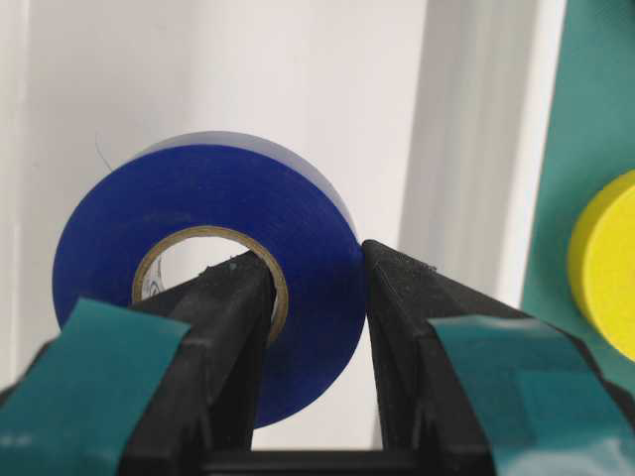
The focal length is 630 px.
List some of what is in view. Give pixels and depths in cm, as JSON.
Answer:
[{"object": "tape", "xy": [298, 223], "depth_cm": 14.1}]

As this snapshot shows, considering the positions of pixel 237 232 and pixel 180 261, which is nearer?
pixel 237 232

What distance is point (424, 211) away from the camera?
0.247 m

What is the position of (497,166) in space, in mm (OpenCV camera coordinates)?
(66, -23, 217)

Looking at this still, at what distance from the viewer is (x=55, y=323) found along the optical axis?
26.5 centimetres

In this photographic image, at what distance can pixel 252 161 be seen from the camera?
135 millimetres

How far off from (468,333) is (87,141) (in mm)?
208

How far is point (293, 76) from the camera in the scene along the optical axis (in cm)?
24.4

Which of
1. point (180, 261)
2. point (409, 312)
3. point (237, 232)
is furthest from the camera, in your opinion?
point (180, 261)

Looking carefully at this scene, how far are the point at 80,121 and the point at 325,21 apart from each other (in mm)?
105

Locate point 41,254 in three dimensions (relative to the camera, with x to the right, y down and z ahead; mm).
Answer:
(-110, 8, 261)

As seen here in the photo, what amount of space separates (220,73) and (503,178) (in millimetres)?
114

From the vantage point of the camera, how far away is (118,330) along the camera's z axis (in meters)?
0.083

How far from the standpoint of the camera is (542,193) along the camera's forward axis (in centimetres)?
24.2

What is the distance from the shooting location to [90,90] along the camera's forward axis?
9.84 inches

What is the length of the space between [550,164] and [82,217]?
0.577 feet

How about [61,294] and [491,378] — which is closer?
[491,378]

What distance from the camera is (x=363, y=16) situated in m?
0.239
